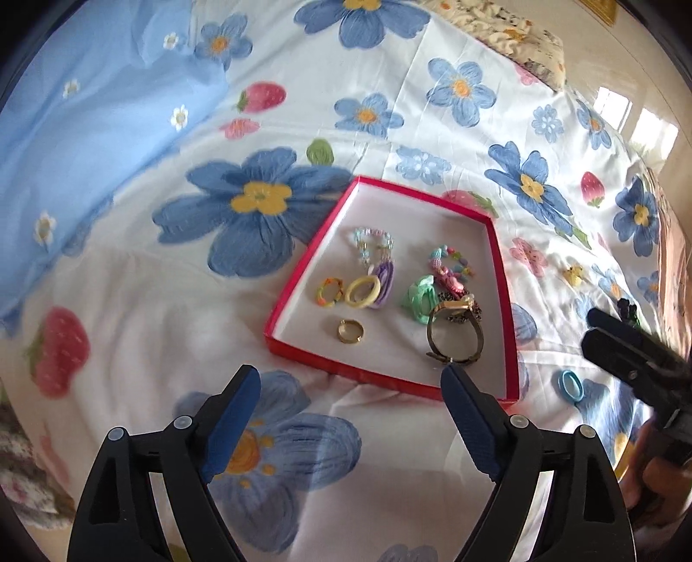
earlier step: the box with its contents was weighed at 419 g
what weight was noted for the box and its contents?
419 g
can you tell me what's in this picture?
a gripper is held over a red-edged white box of bracelets, hair ties and what looks like a watch, sitting on a flowery, strawberry-patterned sheet.
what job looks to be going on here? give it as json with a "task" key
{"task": "sorting or collecting small accessories in a box"}
Kindly provide the distance between the brass-coloured watch located at [452, 333] and the red tray located at [502, 277]. A rough figure will do.
They're about 128mm apart.
Any idea how far the bedspread located at [130, 303] is from the point at [168, 370]? A rough figure will do.
I get 101mm.
